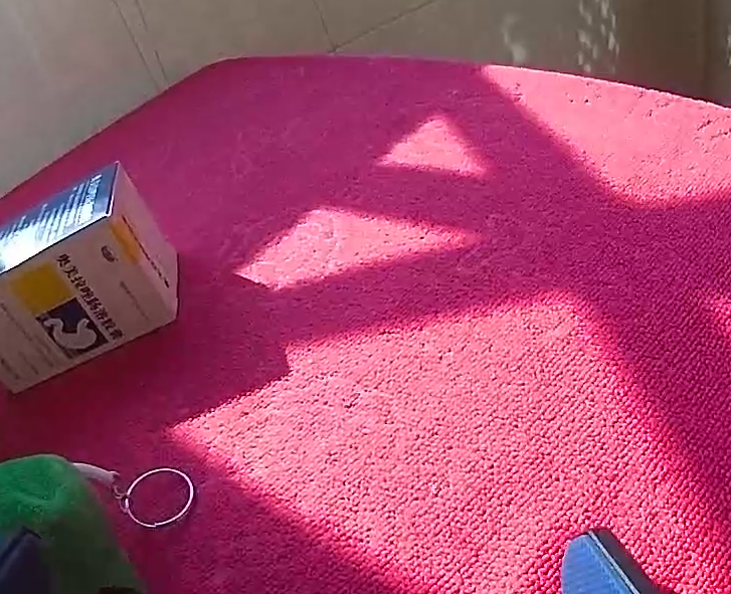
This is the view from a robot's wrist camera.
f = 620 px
Q: Camera-to-blue-topped box range? Reply in plain English.
A: Somewhere near 20.1 cm.
